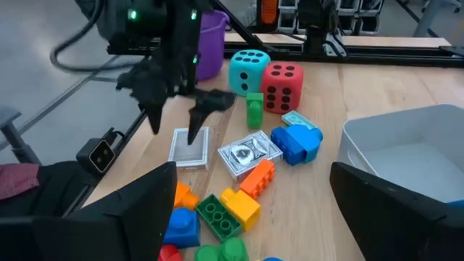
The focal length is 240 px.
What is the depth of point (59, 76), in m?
2.438
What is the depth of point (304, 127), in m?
0.412
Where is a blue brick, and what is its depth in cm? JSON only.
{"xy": [292, 149], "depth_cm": 37.8}
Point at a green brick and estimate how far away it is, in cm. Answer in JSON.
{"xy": [225, 225], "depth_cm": 31.0}
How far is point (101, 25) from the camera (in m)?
0.273
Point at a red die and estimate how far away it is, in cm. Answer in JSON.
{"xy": [283, 75], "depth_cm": 44.8}
